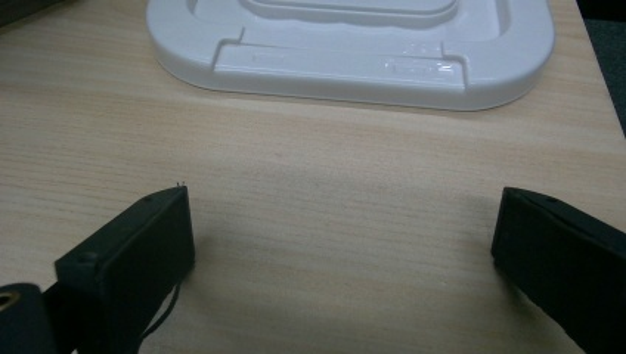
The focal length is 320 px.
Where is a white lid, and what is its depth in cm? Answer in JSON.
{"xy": [449, 55], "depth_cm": 12.1}
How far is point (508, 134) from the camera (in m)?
0.119
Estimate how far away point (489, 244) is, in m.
0.100
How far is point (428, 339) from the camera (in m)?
0.088
